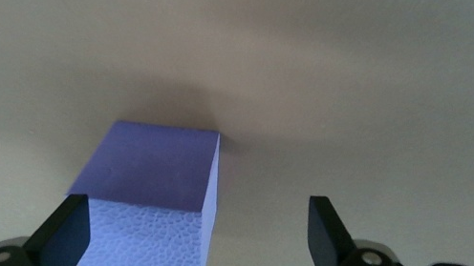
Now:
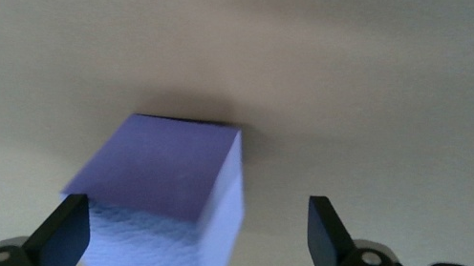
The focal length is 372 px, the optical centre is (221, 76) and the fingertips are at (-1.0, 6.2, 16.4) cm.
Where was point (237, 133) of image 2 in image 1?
[218, 136]
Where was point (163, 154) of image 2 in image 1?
[156, 156]
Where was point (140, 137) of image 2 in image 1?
[130, 142]
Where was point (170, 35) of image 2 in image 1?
[158, 43]
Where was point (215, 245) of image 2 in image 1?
[204, 239]
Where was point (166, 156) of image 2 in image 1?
[160, 158]
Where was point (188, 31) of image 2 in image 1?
[176, 40]
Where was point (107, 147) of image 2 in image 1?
[100, 151]
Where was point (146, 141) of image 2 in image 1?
[137, 145]
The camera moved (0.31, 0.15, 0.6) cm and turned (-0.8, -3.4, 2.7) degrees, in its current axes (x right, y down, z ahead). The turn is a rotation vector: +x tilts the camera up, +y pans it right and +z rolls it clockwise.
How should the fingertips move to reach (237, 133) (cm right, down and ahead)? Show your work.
Match in image 1: (218, 136)
Lens distortion: small
With the camera's turn undone = (218, 136) rotated by (0.8, 3.4, -2.7) degrees = (243, 130)
Disparity in x = 243 − 237 = 6 px, too small to triangulate
Depth ≈ 18.1 cm
Right of the camera = (x − centre x) × depth ÷ focal length = (237 − 221) × 18.1 ÷ 372 = 0.8 cm
Down from the camera = (y − centre y) × depth ÷ focal length = (133 − 76) × 18.1 ÷ 372 = 2.8 cm
From the fingertips = (right, down, depth) − fingertips = (0.8, 2.8, 18.1) − (-1.0, 6.2, 16.4) = (1.8, -3.4, 1.7) cm
Between the fingers? no
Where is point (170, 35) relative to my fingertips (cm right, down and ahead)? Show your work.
Match in image 1: (158, 43)
Lens distortion: small
With the camera's turn undone = (158, 43) rotated by (0.8, 3.4, -2.7) degrees = (179, 41)
Disparity in x = 179 − 170 = 9 px, too small to triangulate
Depth ≈ 17.1 cm
Right of the camera = (x − centre x) × depth ÷ focal length = (170 − 221) × 17.1 ÷ 372 = -2.3 cm
Down from the camera = (y − centre y) × depth ÷ focal length = (35 − 76) × 17.1 ÷ 372 = -1.9 cm
From the fingertips = (right, down, depth) − fingertips = (-2.3, -1.9, 17.1) − (-1.0, 6.2, 16.4) = (-1.3, -8.1, 0.7) cm
Between the fingers? no
